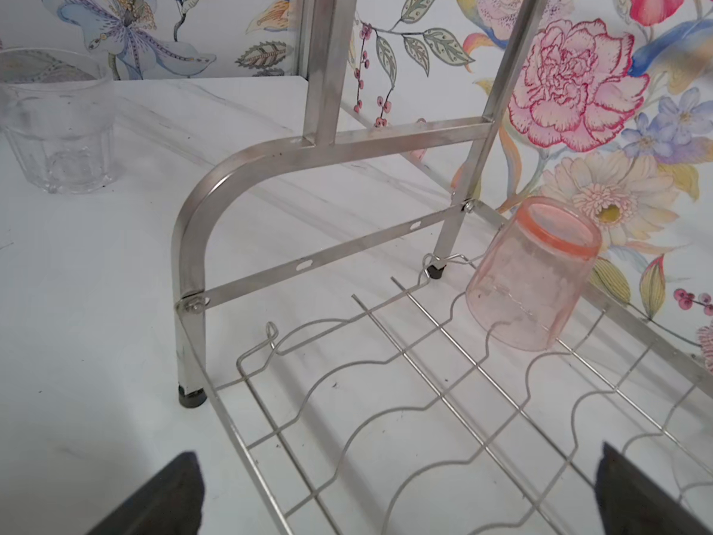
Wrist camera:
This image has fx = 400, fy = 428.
fingertips—the pink tumbler distance? Give it in cm. Just the number.
Answer: 17.7
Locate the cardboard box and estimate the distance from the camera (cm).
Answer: Can't see any cardboard box.
